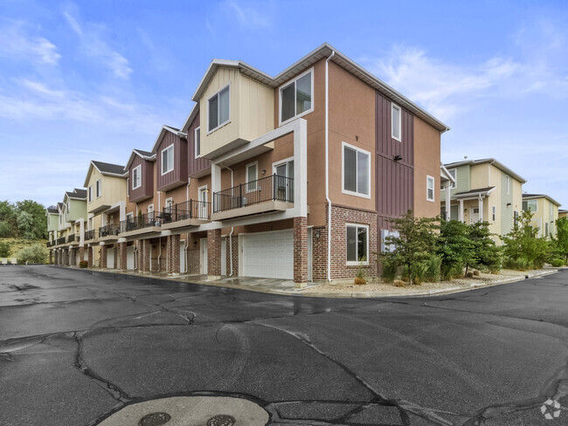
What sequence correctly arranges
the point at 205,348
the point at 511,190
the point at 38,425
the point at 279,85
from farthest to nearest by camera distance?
the point at 511,190, the point at 279,85, the point at 205,348, the point at 38,425

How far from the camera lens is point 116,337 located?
6059mm

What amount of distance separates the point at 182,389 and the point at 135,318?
178 inches

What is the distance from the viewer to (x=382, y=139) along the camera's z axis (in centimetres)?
1758

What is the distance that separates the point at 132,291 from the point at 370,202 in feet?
36.5

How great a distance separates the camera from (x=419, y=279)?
13.4m

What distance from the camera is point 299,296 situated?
11.7 metres

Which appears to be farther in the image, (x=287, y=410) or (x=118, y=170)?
(x=118, y=170)

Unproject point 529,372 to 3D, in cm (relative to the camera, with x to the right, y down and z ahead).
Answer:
(312, 202, 434)

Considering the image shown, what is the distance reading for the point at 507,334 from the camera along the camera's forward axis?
6.13 meters

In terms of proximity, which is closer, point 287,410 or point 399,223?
point 287,410

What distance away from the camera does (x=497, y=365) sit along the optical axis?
181 inches

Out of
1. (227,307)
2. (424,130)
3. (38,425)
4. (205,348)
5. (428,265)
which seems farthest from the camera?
(424,130)

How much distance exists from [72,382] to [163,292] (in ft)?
28.8

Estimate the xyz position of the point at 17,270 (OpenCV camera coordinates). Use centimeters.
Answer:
(-2661, 570, 3412)

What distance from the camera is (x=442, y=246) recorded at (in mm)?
15477

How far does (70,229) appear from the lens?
1919 inches

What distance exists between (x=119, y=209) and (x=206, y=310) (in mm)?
29476

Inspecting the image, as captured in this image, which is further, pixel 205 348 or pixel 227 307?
pixel 227 307

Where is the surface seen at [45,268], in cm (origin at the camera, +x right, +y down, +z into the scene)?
(-2732, 637, 3928)

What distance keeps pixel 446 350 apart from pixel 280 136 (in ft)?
37.0

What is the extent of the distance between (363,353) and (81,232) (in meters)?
44.5

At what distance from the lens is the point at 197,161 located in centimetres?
2164
